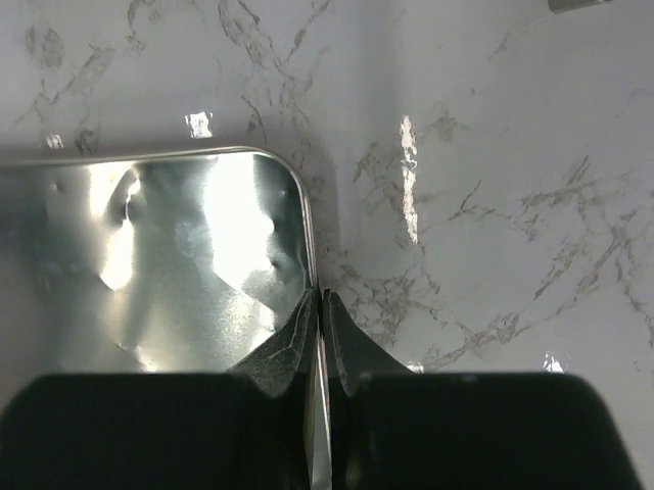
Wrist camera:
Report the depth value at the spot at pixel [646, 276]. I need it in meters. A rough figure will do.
0.15 meters or so.
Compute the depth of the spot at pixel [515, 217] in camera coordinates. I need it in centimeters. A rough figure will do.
It's 14 centimeters away.
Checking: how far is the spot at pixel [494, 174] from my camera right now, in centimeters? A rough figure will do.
It's roughly 14 centimeters from the lens.
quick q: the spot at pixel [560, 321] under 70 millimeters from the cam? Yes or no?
No
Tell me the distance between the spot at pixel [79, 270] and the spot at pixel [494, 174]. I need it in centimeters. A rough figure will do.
~16 centimeters
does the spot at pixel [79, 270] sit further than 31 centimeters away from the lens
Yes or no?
No
